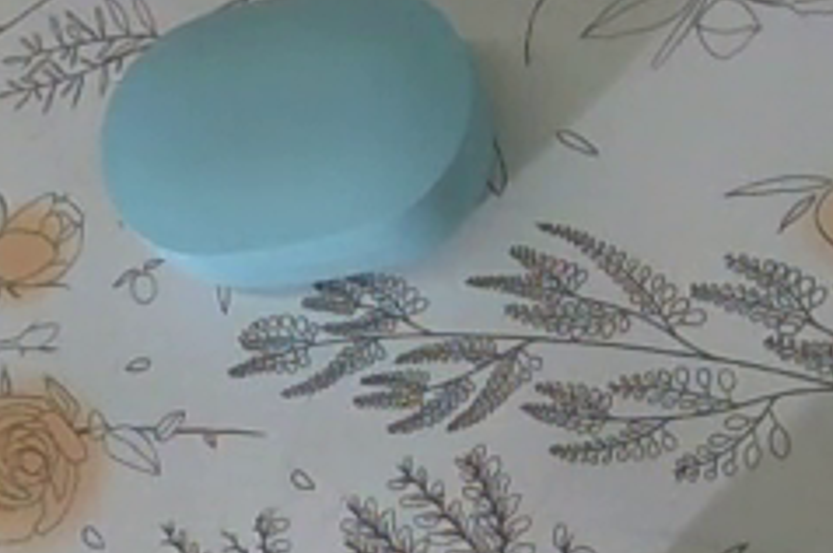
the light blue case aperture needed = 2.3 in
